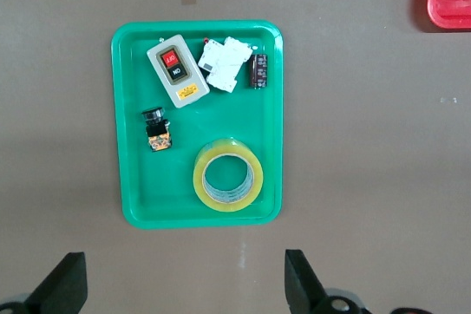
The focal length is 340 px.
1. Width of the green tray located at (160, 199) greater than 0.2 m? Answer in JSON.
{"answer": true}
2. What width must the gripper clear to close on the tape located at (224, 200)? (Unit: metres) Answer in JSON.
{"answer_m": 0.108}
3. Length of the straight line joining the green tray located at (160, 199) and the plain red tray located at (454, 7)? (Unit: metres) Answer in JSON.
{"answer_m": 0.580}
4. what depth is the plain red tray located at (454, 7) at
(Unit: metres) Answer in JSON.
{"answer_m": 0.540}
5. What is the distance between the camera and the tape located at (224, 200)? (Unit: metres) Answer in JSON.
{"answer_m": 0.541}
